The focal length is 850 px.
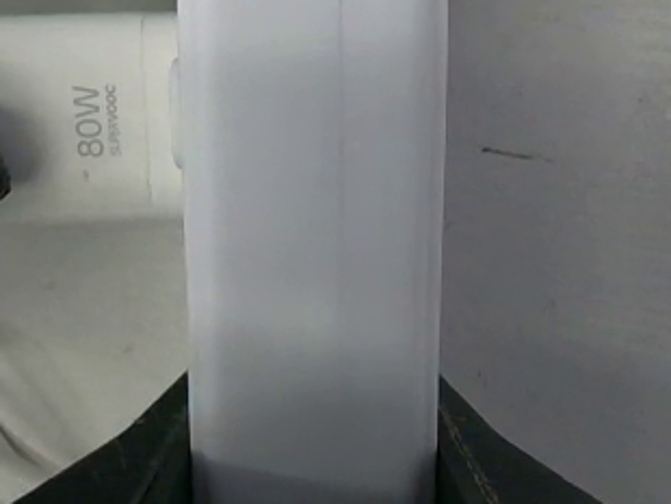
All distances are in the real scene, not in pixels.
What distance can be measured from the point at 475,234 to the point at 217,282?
3.11 inches

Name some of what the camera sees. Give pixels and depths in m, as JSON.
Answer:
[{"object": "power strip", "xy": [312, 184], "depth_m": 0.095}]

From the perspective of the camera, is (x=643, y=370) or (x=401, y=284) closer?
(x=401, y=284)

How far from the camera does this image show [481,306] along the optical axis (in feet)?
0.545

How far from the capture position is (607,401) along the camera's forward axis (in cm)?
15.6

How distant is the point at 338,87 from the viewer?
0.094 m

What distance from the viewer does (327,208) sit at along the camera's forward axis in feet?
0.314

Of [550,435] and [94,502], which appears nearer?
[94,502]

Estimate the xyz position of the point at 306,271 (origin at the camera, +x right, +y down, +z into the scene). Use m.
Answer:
(-0.003, 0.002, 0.097)

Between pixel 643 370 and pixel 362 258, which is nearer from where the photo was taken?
pixel 362 258

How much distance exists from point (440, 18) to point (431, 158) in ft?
0.051

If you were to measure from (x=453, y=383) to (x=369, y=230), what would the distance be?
0.271ft

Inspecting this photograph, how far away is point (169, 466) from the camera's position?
9.7cm

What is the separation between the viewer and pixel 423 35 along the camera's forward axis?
9.4cm

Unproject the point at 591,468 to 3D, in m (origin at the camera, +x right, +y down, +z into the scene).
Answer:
(0.048, 0.041, 0.159)

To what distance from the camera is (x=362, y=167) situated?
3.74 inches

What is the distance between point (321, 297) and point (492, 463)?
27mm

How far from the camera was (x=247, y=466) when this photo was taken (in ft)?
0.327
